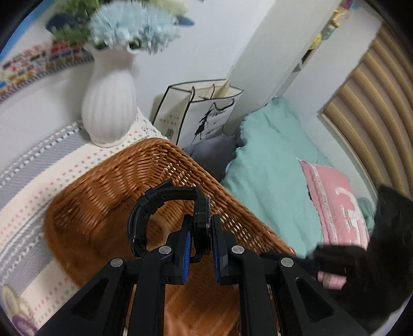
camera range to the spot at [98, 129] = 7.4 in
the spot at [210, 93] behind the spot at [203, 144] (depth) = 2.8 in
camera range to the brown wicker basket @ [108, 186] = 6.3 in
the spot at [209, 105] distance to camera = 16.3 in
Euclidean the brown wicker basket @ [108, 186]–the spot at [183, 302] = 6.4 in
